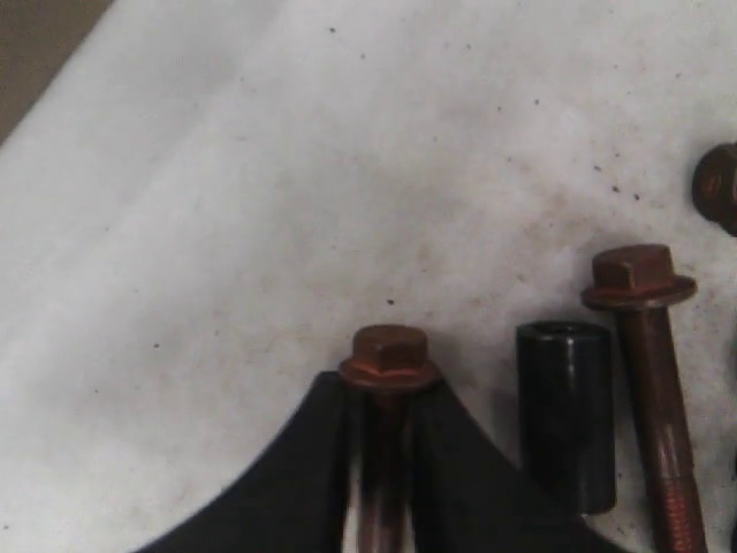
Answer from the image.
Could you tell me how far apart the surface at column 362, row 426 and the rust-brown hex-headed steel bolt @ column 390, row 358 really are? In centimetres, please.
1.5 cm
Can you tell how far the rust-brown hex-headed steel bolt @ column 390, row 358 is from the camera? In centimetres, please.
10.8 cm
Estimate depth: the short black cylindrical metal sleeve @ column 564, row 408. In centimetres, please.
10.6 cm
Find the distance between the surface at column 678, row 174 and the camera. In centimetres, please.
11.9 cm
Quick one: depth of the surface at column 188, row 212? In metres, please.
0.120 m
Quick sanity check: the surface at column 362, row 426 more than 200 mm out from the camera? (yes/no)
no
